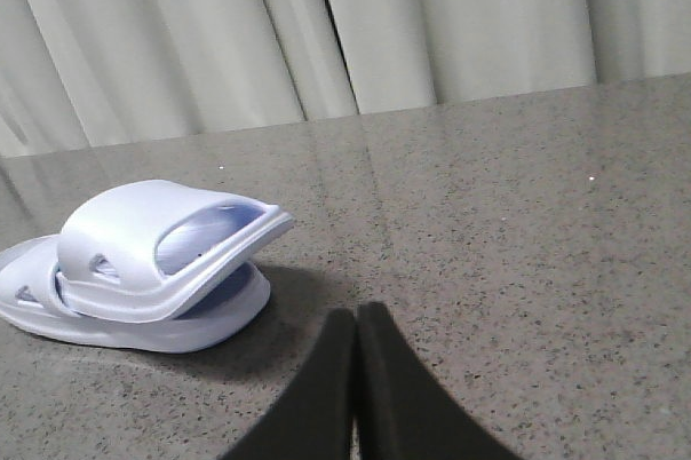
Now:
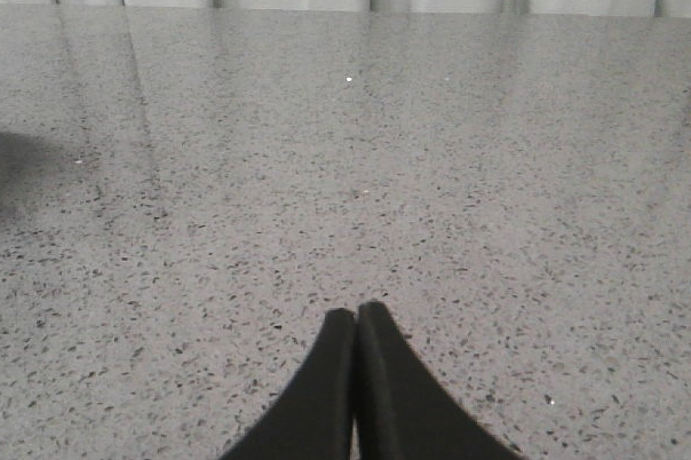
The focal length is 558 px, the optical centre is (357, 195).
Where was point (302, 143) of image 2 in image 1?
[557, 268]
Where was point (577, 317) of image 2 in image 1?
out of view
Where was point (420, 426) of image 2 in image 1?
on the gripper
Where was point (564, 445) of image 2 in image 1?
out of view
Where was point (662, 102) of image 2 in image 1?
out of view
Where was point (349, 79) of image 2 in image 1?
[592, 179]
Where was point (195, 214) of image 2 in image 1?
[468, 361]
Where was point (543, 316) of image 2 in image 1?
out of view
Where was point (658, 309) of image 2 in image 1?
out of view
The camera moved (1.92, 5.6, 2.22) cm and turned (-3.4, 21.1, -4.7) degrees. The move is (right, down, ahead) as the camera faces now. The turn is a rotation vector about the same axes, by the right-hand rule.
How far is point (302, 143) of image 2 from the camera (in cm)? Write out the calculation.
Same point in image 1: (557, 268)
Lens distortion: small
Corrected for the turn = (557, 268) rotated by (3.4, -21.1, 4.7) degrees = (338, 238)
Parallax in y = 238 − 143 = 95 px
Pixels from centre = 238 − 195 = 43 px
Depth = (focal length × move down − pixels from centre × move ahead) / parallax = (558 × 5.6 − 43 × 2.22) / 95 = (3124.8 − 95.46) / 95 = 3029.34 / 95 = 31.9 cm
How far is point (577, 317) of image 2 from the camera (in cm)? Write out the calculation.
Same point in image 1: out of view, so can't triangulate
Depth ≈ 20.2 cm
